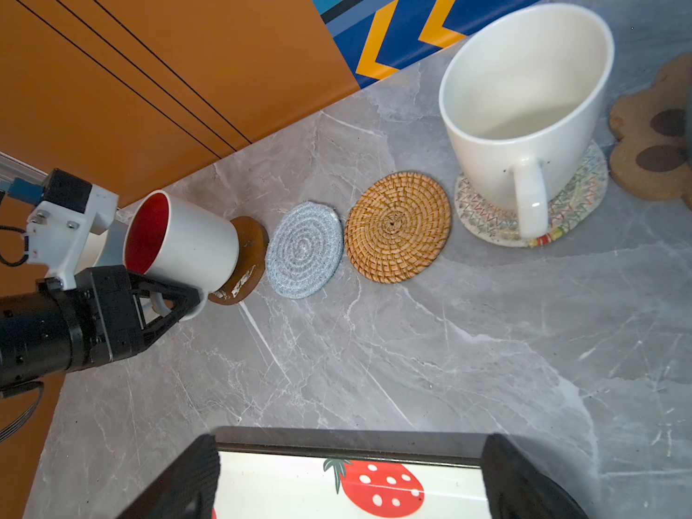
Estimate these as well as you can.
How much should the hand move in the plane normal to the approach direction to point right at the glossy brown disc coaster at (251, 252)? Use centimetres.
12.0 centimetres left / 6.4 centimetres down
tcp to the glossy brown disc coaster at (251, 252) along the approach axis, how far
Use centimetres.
Approx. 28.7 centimetres
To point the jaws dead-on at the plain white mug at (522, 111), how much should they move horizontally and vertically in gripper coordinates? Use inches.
4.7 inches right / 3.2 inches up
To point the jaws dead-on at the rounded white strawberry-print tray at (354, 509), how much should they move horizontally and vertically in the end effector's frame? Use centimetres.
0.2 centimetres right / 17.2 centimetres down
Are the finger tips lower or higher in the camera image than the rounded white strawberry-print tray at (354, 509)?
Higher
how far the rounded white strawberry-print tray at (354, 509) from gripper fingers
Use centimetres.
Approx. 18.8 centimetres
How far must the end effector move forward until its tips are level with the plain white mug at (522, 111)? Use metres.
Approx. 0.177 metres
